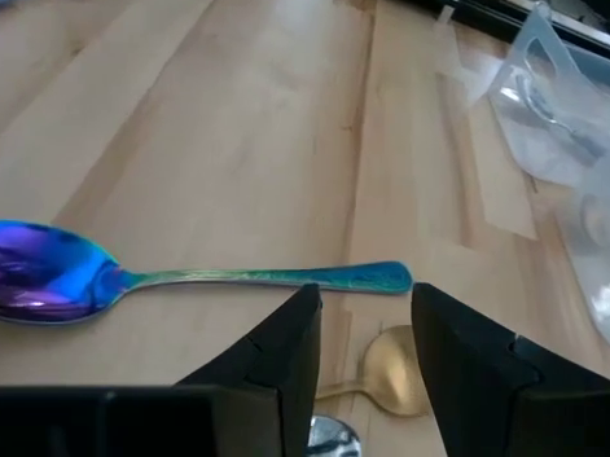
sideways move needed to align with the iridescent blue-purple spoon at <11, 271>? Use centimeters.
12.5 centimeters to the left
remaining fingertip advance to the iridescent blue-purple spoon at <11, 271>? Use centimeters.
About 3.6 centimeters
